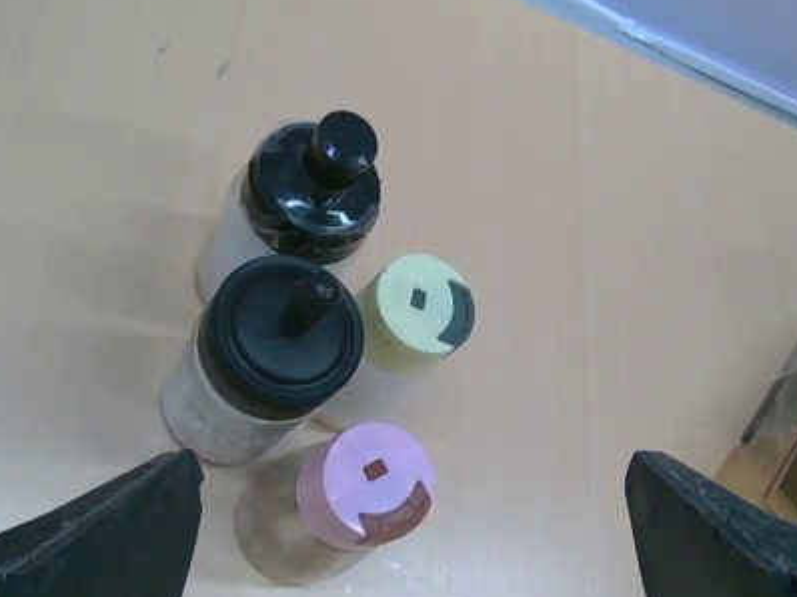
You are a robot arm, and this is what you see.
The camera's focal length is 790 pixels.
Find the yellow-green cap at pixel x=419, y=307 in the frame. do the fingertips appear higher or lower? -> Lower.
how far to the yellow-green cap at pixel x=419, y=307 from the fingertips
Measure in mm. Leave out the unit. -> 189
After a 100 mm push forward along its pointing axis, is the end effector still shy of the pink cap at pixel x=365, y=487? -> No.
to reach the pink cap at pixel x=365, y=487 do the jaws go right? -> No.
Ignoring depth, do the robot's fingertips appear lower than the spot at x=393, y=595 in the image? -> No.
